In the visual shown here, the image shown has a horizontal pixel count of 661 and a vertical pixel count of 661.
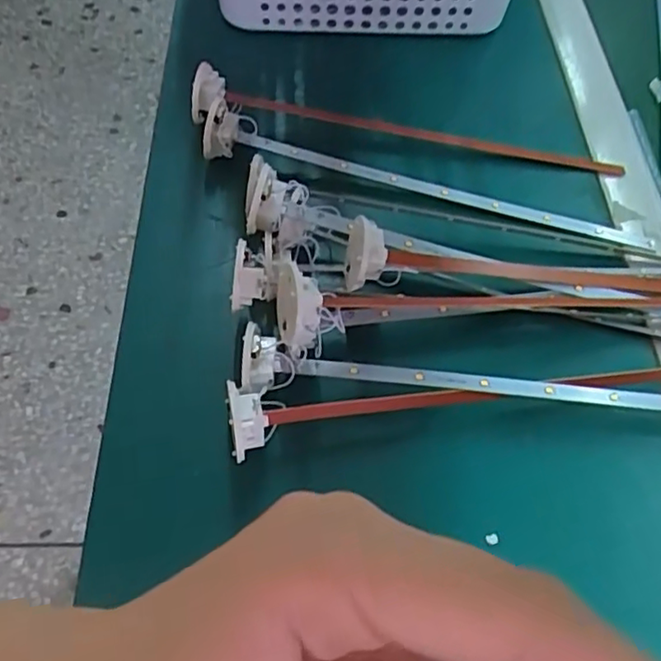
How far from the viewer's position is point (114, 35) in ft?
5.233

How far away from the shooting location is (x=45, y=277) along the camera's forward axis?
1233 millimetres

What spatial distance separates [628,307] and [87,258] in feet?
3.640

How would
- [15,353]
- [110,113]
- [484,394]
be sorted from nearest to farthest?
[484,394], [15,353], [110,113]

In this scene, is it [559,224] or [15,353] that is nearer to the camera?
[559,224]

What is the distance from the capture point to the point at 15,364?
3.743 ft

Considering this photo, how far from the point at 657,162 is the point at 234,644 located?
46.2 cm

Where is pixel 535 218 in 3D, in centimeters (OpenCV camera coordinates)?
(12.9, -7.1, 40.4)

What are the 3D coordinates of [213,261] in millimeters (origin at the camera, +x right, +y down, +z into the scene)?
(-72, -43, 397)

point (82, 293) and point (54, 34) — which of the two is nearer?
point (82, 293)

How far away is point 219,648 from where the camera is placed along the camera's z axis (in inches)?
4.09

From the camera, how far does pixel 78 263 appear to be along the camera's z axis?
1.259 meters

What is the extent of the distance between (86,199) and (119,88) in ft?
1.096

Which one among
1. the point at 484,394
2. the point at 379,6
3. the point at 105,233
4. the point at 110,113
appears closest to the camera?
the point at 484,394

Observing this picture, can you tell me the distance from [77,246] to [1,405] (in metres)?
0.345

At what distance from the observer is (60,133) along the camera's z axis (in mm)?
1428

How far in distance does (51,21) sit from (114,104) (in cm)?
33.6

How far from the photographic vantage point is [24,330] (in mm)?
1181

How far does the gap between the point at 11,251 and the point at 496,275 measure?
1.162 meters

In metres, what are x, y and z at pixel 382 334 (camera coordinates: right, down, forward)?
(0.029, 0.002, 0.356)

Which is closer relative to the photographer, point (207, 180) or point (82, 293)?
point (207, 180)

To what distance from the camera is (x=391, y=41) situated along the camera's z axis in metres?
0.500

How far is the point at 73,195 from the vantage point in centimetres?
135.1
